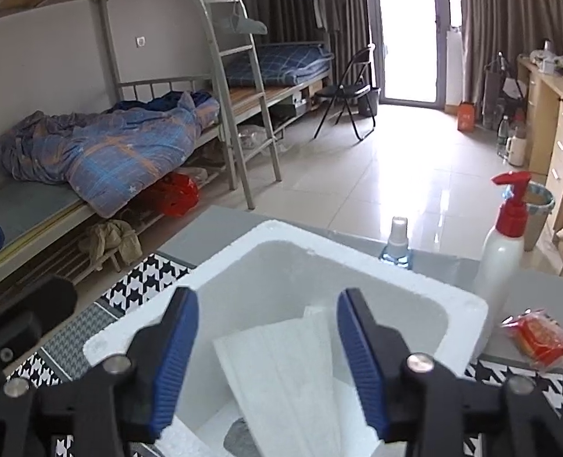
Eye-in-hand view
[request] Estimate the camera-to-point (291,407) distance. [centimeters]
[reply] 23.5 cm
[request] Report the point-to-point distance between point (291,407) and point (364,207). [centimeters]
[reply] 184.1 cm
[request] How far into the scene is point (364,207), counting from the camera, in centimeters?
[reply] 199.9 cm
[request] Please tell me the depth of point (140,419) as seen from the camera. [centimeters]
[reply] 6.7 cm
